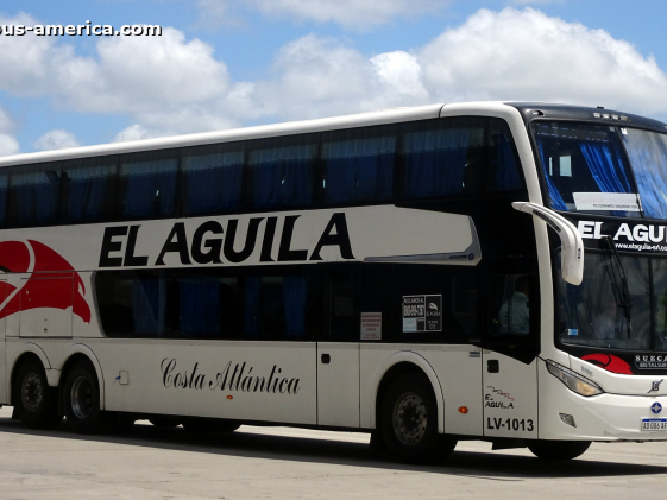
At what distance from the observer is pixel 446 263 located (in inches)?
626

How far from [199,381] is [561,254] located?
691 cm

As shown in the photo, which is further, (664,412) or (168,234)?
(168,234)

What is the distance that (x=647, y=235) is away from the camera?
1529cm

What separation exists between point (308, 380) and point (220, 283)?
92.2 inches

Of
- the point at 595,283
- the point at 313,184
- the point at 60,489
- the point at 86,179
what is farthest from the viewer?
the point at 86,179

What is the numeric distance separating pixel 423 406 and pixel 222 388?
3.88 m

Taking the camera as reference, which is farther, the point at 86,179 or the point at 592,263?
the point at 86,179

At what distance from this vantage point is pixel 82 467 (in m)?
15.2

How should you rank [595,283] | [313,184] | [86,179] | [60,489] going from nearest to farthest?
[60,489] → [595,283] → [313,184] → [86,179]

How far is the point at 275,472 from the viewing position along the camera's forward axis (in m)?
14.9

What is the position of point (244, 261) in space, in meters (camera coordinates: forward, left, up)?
(18.68, 1.26, -0.17)

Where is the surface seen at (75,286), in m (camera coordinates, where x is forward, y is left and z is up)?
(21.58, 4.19, -0.60)

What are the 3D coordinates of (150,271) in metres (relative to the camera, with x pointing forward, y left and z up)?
(20.22, 2.79, -0.33)

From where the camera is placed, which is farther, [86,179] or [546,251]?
[86,179]

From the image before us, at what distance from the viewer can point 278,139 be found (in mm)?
18391

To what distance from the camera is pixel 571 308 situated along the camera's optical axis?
48.2ft

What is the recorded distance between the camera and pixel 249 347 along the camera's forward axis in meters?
18.5

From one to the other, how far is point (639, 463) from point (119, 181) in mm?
9112

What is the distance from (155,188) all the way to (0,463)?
611 cm

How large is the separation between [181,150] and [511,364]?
7.14 m

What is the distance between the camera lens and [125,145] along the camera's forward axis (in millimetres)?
21061

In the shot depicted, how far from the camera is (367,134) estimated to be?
672 inches
